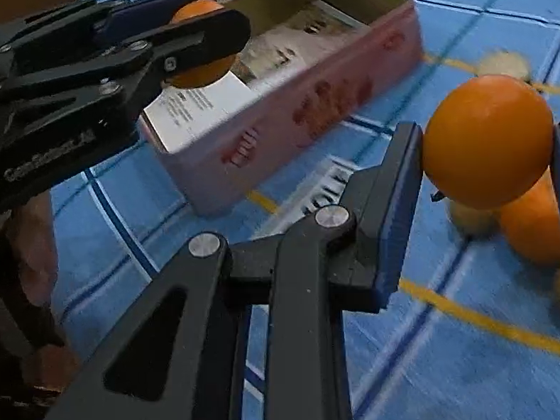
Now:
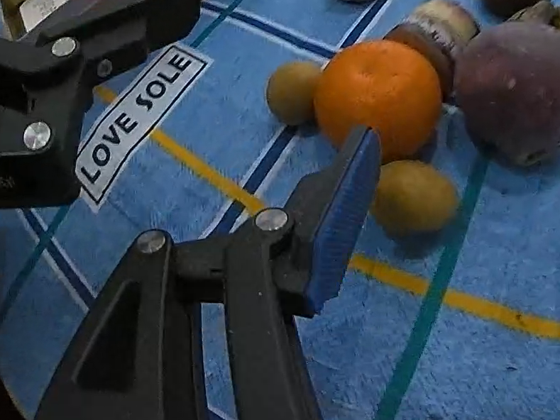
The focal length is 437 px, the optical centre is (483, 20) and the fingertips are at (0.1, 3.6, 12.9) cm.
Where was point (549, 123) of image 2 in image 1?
out of view
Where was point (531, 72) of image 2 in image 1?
out of view
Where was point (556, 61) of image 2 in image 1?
out of view
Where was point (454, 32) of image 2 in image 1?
out of view
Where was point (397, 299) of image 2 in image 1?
out of view
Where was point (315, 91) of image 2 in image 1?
[497, 208]
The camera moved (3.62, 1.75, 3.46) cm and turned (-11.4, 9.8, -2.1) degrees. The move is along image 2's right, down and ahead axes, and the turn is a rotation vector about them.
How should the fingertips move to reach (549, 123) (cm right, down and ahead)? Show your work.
In image 1: out of view, so can't triangulate
Depth ~ 14.1 cm
Right of the camera = (x - centre x) * depth / focal length = (549 - 483) * 14.1 / 437 = 2.1 cm
Down from the camera = (y - centre y) * depth / focal length = (123 - 20) * 14.1 / 437 = 3.3 cm
From the fingertips = (right, down, depth) - fingertips = (2.1, 3.3, 14.1) - (0.1, 3.6, 12.9) = (2.0, -0.3, 1.2) cm
Between the fingers? maybe
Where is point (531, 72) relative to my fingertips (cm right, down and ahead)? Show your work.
In image 1: out of view, so can't triangulate
Depth ~ 14.0 cm
Right of the camera = (x - centre x) * depth / focal length = (531 - 483) * 14.0 / 437 = 1.5 cm
Down from the camera = (y - centre y) * depth / focal length = (72 - 20) * 14.0 / 437 = 1.7 cm
From the fingertips = (right, down, depth) - fingertips = (1.5, 1.7, 14.0) - (0.1, 3.6, 12.9) = (1.4, -1.9, 1.1) cm
Between the fingers? no
